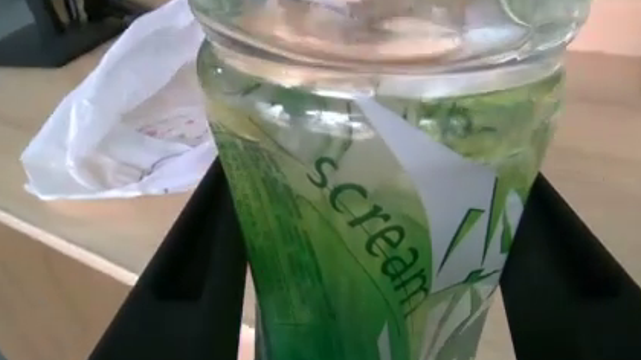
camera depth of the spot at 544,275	0.09 m
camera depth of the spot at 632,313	0.08 m
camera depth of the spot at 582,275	0.08 m
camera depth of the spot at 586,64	0.56 m
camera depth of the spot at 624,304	0.08 m
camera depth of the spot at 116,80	0.56 m
